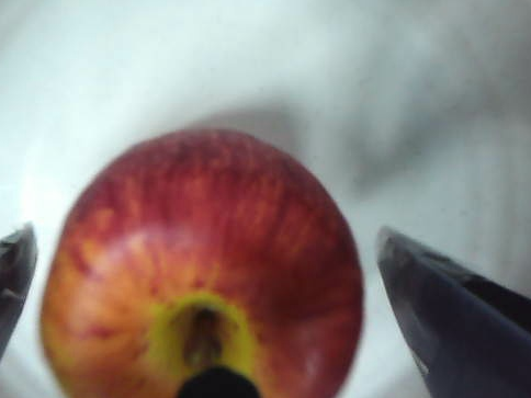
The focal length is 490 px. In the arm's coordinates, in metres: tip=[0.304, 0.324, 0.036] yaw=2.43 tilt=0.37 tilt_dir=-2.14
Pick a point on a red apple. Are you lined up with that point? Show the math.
Red apple: pixel (204, 268)
Going straight down, the gripper lands at: (210, 241)
Gap right in the image ≈ 0.001 m
Gap up in the image ≈ 0.005 m (measured parallel to the ground, though from here the point appears below the landing spot)
Image right, in the arm's axes = (cos(yaw), sin(yaw)) = (cos(2.43), sin(2.43)) = (-0.757, 0.653)
Image up, in the arm's axes = (-sin(yaw), cos(yaw)) = (-0.653, -0.757)
Move = gap right × image right + gap up × image up = 0.001 × (-0.757, 0.653) + 0.005 × (-0.653, -0.757) = (-0.004, -0.003) m
Goal = tip + move = (0.304, 0.324) + (-0.004, -0.003) = (0.300, 0.321) m
Length of the move = √((-0.004)² + (-0.003)²) = 0.005 m
Lined up (within 0.02 m)? 0.005 < 0.02, so yes
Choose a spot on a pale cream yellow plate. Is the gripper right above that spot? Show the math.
Pale cream yellow plate: pixel (15, 49)
Going straight down, the gripper lands at: (210, 241)
Gap right in the image ≈ -0.059 m
Gap up in the image ≈ 0.053 m
Image right, in the arm's axes = (cos(yaw), sin(yaw)) = (cos(2.43), sin(2.43)) = (-0.757, 0.653)
Image up, in the arm's axes = (-sin(yaw), cos(yaw)) = (-0.653, -0.757)
Move = gap right × image right + gap up × image up = -0.059 × (-0.757, 0.653) + 0.053 × (-0.653, -0.757) = (0.010, -0.079) m
Goal = tip + move = (0.304, 0.324) + (0.010, -0.079) = (0.314, 0.245) m
Length of the move = √(0.010² + (-0.079)²) = 0.080 m
Lined up (within 0.02 m)? 0.080 ≥ 0.02, so no
